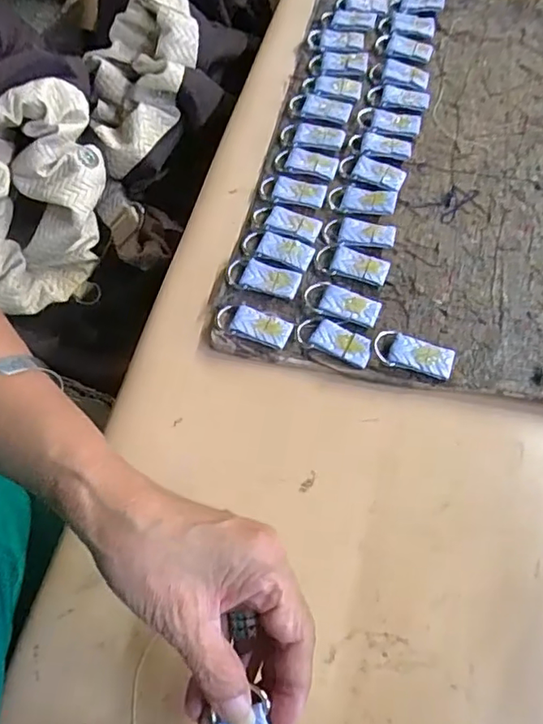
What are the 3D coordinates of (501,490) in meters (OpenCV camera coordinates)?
(0.127, 0.072, 0.304)

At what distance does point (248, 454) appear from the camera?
319mm

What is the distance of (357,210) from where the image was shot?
398 millimetres

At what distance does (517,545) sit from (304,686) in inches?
5.84

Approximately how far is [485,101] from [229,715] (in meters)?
0.476

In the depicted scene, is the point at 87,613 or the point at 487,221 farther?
the point at 487,221

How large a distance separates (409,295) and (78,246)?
1.012 ft

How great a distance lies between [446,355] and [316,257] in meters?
0.110

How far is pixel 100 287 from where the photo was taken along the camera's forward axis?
532mm

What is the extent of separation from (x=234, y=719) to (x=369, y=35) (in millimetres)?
528

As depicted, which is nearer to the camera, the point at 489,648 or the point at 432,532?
the point at 489,648

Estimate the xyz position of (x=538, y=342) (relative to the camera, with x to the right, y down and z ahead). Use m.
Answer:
(0.164, -0.011, 0.344)

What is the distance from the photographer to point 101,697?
0.255 metres

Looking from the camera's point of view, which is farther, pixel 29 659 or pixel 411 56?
pixel 411 56

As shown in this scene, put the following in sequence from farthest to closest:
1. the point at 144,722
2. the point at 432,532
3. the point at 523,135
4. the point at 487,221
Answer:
the point at 523,135
the point at 487,221
the point at 432,532
the point at 144,722

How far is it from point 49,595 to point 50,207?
33.6 centimetres

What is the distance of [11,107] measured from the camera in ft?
1.420

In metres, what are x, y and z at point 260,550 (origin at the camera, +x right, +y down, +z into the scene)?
(-0.004, 0.073, 0.207)

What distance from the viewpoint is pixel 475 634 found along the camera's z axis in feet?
0.881

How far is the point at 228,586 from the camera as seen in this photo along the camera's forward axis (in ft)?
0.673

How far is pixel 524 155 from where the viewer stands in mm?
432

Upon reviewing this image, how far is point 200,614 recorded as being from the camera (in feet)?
0.647

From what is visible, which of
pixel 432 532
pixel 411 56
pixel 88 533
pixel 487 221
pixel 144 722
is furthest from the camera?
pixel 411 56
